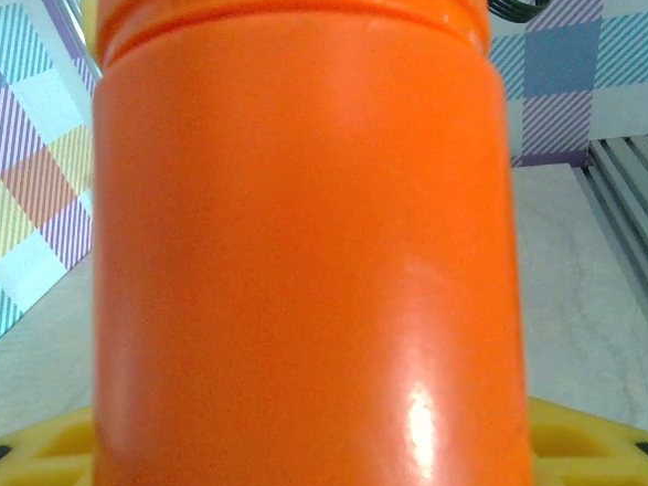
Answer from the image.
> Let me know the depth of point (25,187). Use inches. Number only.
23.2
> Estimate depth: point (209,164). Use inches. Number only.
1.9
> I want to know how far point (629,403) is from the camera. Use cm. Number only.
31.1
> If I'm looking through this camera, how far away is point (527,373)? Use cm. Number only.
34.8
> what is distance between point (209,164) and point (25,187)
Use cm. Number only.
67.6
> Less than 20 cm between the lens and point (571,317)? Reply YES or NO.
NO
